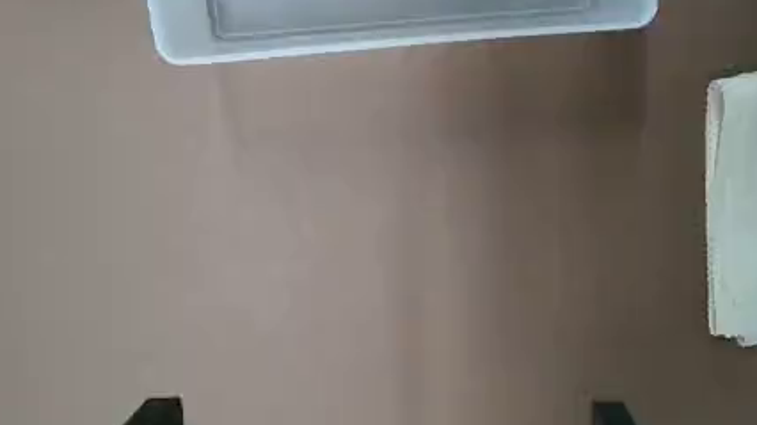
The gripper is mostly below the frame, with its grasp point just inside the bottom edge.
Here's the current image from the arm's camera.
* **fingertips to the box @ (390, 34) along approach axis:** 14 in
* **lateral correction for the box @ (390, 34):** Left
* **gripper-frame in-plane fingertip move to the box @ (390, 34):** Left: 1 in, up: 5 in
